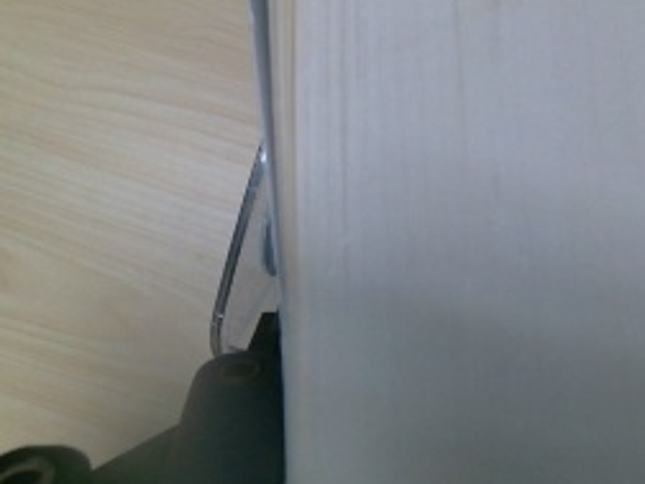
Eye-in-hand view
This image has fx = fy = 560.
Depth comparison between the point at column 221, row 290 and the point at column 444, row 157: which is farther?
Answer: The point at column 221, row 290
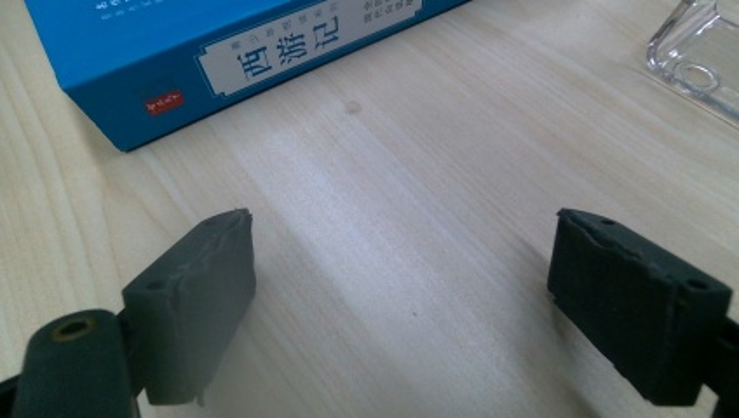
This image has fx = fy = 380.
Depth comparison between the point at column 675, row 182 and the point at column 225, row 361: which is farther?
Answer: The point at column 675, row 182
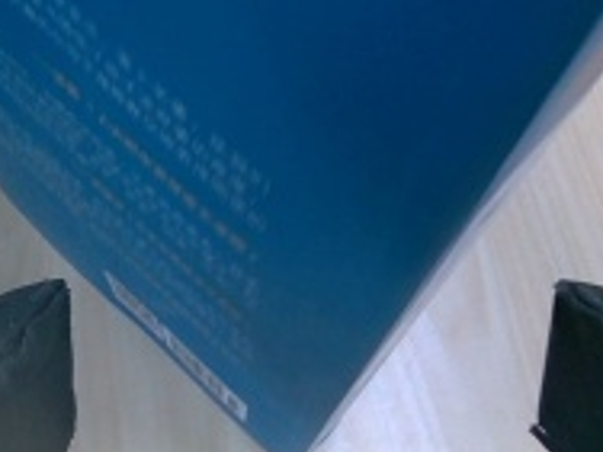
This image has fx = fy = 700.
Depth comparison between the point at column 325, row 216 and the point at column 258, row 331: which is farther?
Answer: The point at column 258, row 331
